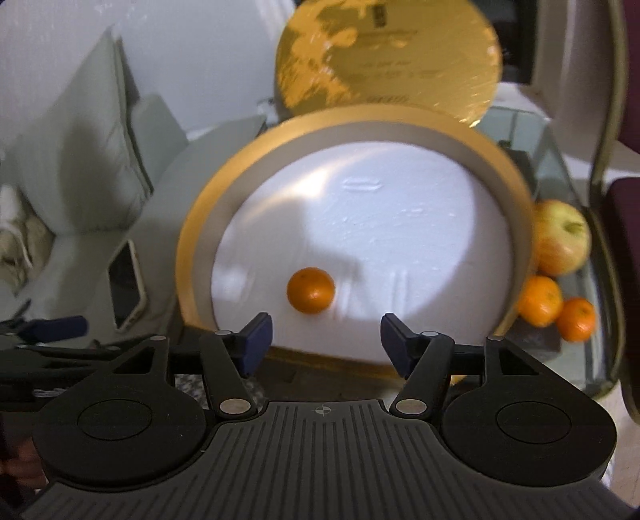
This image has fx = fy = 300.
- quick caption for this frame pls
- A gripper camera looks down at a round, gold-rimmed container with a small orange fruit in it, with a grey sofa on the left and more fruit on the right.
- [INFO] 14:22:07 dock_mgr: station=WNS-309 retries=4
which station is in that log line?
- The station is WNS-309.
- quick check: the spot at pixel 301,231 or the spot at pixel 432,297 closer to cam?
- the spot at pixel 432,297
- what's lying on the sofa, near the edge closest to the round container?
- A phone is lying on the sofa there.
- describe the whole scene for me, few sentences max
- It's an indoor seating area seen over a dark gripper, with a grey sofa on the left and a glass-topped surface on the right. A round container with a gold rim and pale inside fills the middle, and a shiny gold disc sits behind it. Several pieces of fruit are around, and part of a dark red seat shows at the right edge.
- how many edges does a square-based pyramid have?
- A square-based pyramid has 8 edges.
